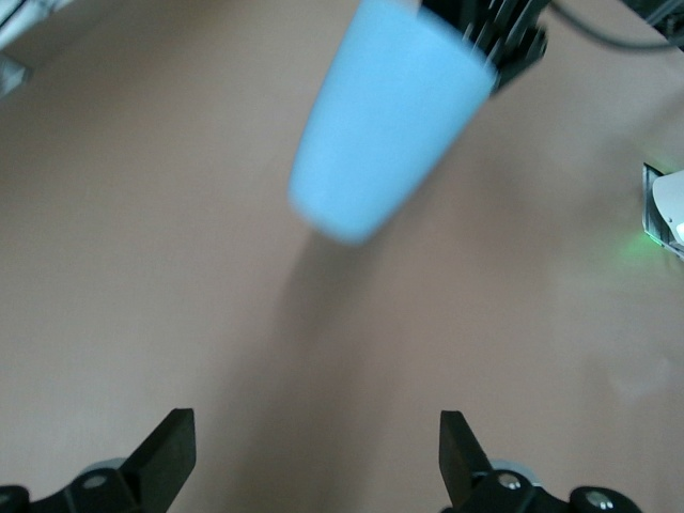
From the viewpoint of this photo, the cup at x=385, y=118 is 220 millimeters away.
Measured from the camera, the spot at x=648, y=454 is 578 millimeters away.
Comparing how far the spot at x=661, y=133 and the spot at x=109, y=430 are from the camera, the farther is the spot at x=661, y=133.
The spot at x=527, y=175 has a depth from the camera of 700 millimeters.
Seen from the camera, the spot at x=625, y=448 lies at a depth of 567 millimeters.
